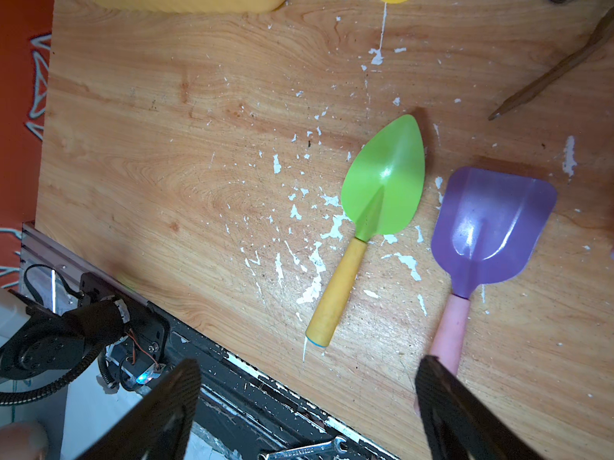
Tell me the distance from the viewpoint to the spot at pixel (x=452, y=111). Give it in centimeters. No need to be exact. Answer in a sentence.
In camera coordinates, the spot at pixel (x=452, y=111) has a depth of 23 centimetres.
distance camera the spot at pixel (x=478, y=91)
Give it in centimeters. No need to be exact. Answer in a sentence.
The estimated depth of the spot at pixel (x=478, y=91) from the camera is 22 centimetres.
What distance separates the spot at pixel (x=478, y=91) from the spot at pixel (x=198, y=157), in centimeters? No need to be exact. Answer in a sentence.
The distance of the spot at pixel (x=478, y=91) from the spot at pixel (x=198, y=157) is about 31 centimetres.
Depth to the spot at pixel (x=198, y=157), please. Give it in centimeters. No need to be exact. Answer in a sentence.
The spot at pixel (x=198, y=157) lies at roughly 34 centimetres from the camera.
